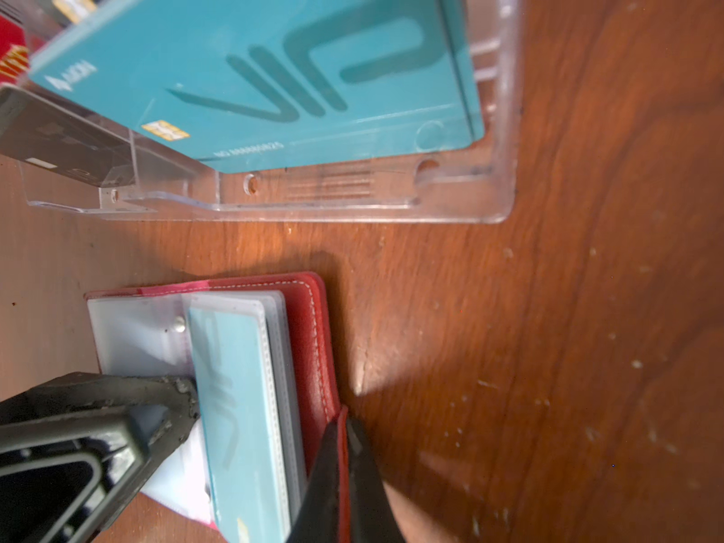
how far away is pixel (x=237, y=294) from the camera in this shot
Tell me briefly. The distance from the camera to pixel (x=237, y=294) is 98 mm.
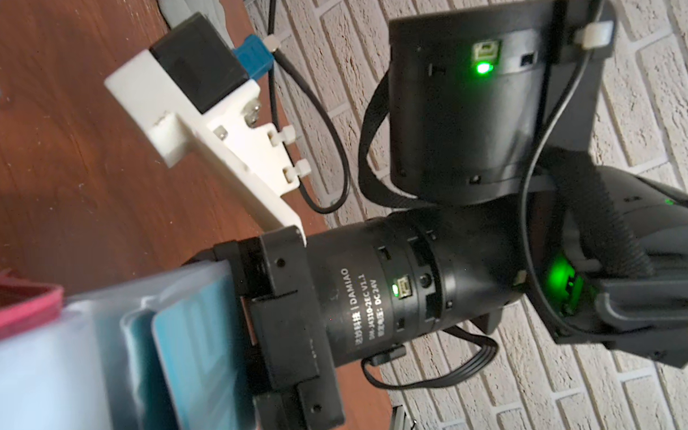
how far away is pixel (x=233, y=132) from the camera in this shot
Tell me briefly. The distance from the camera to pixel (x=233, y=132) is 150 mm.
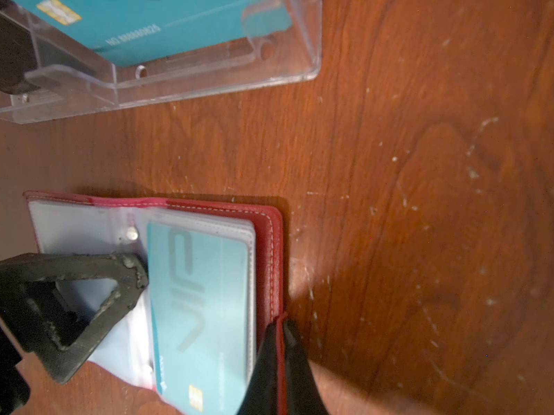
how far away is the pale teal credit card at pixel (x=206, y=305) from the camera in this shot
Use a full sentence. The distance from the camera to the pale teal credit card at pixel (x=206, y=305) is 100 mm.
